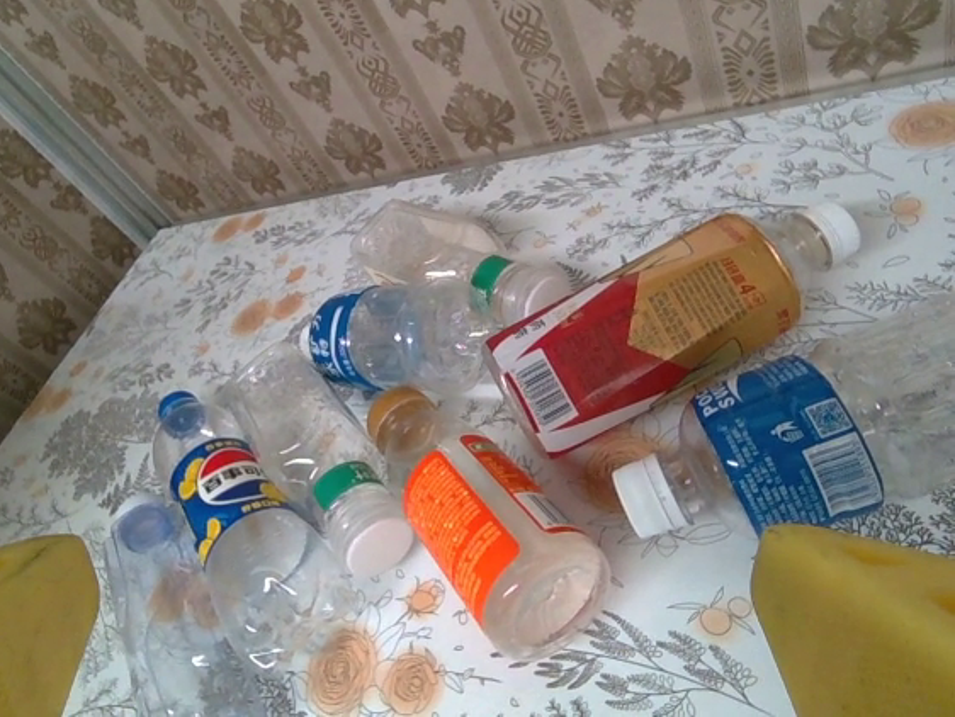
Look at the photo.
| claw tip to the bottles at <503, 530> distance (cm) | 18.4 |
